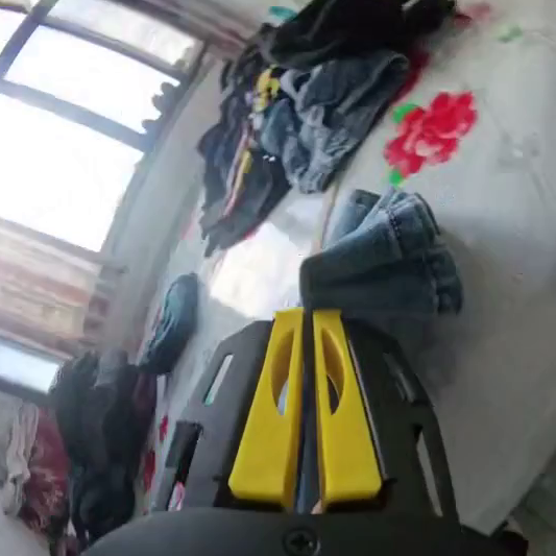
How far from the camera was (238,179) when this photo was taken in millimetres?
721

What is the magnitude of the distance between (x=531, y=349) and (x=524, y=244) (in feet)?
0.260

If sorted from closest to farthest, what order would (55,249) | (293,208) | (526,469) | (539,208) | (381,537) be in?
1. (381,537)
2. (526,469)
3. (539,208)
4. (293,208)
5. (55,249)

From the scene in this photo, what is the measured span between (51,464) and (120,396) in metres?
1.099

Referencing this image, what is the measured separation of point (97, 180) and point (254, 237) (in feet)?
6.445

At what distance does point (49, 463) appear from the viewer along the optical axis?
116.8cm

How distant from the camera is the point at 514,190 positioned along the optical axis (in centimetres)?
19.1

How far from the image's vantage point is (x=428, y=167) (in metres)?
0.291

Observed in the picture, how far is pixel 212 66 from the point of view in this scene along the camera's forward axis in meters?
1.861

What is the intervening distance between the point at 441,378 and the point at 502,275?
3.58 inches

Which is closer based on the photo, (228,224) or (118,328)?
(228,224)

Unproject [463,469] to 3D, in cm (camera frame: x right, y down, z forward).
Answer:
(12.7, 12.7, 14.7)

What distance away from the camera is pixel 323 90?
1.452 feet

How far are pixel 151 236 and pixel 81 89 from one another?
1.344m

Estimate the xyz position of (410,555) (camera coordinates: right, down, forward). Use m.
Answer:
(0.023, 0.048, 0.033)

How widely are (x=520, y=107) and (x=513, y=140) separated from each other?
1.80 inches

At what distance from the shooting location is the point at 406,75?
38.7 centimetres

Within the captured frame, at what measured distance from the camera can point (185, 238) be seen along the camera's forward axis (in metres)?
1.537

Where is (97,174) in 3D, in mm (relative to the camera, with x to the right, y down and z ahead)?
(-1363, -814, 1953)

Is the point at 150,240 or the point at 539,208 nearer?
the point at 539,208

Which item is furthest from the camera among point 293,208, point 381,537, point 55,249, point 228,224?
point 55,249

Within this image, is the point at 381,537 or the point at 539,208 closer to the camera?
the point at 381,537

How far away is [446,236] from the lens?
23.8cm
